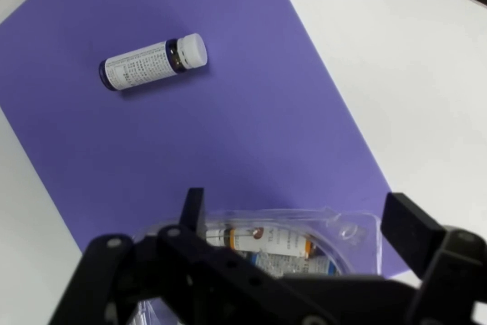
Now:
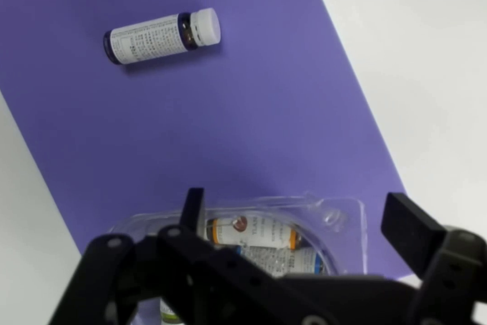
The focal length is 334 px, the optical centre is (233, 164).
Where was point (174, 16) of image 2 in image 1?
[162, 43]
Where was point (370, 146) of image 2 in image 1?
[355, 150]
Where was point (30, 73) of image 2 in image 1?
[34, 103]
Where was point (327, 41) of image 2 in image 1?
[306, 55]
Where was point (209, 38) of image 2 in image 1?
[196, 61]
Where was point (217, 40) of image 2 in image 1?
[203, 63]
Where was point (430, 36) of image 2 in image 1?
[401, 44]
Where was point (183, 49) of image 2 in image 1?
[173, 73]
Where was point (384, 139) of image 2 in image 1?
[367, 143]
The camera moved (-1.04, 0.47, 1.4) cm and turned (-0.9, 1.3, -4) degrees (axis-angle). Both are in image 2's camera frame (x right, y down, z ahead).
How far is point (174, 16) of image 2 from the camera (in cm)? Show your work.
Same point in image 1: (162, 43)
Lens distortion: small
With the camera's turn undone = (162, 43) rotated by (0.9, -1.3, 4) degrees = (163, 31)
Parallax in y = 31 - 16 = 15 px
Pixels from centre = 31 - 164 = -133 px
Depth = (focal length * move down - pixels from centre * move ahead) / parallax = (334 * 0.47 - (-133) * 1.4) / 15 = (156.98 - (-186.2)) / 15 = 343.18 / 15 = 22.9 cm
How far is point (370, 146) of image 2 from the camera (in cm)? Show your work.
Same point in image 1: (355, 150)
Lens distortion: small
With the camera's turn undone = (355, 150) rotated by (0.9, -1.3, 4) degrees = (347, 153)
Parallax in x = 347 - 370 = -23 px
Pixels from centre = 347 - 233 = 114 px
Depth = (focal length * move right - pixels from centre * move ahead) / parallax = (334 * (-1.04) - 114 * 1.4) / (-23) = (-347.36 - 159.6) / (-23) = -506.96 / (-23) = 22.0 cm
